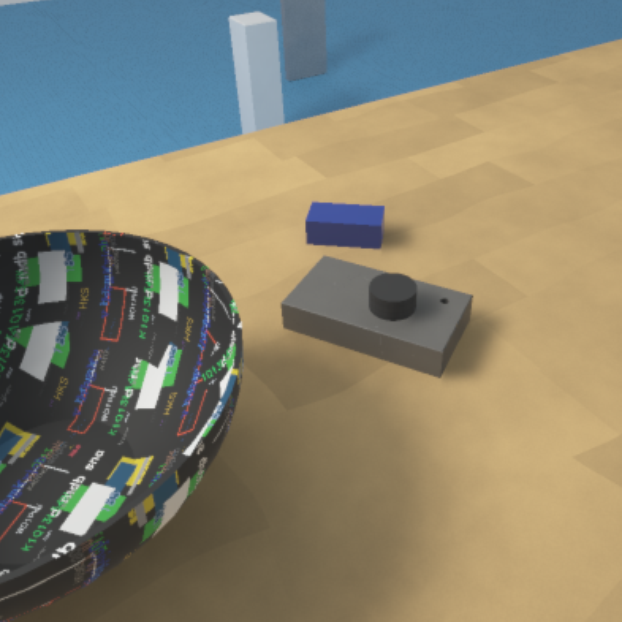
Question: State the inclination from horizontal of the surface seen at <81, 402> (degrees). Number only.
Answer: 35

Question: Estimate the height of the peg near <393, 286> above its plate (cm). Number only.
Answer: 1

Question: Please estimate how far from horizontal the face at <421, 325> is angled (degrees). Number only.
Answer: 0

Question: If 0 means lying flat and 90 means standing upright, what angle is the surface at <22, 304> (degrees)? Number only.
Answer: 57

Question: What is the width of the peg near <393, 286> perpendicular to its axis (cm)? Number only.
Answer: 2

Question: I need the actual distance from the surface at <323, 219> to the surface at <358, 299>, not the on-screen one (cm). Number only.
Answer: 8

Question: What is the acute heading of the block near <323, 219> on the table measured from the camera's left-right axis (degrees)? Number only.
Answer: 10

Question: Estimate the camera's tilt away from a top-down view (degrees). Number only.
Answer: 51

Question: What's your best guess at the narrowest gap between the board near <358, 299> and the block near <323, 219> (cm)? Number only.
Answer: 3

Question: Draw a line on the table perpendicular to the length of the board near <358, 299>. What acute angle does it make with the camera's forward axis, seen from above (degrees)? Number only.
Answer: 28

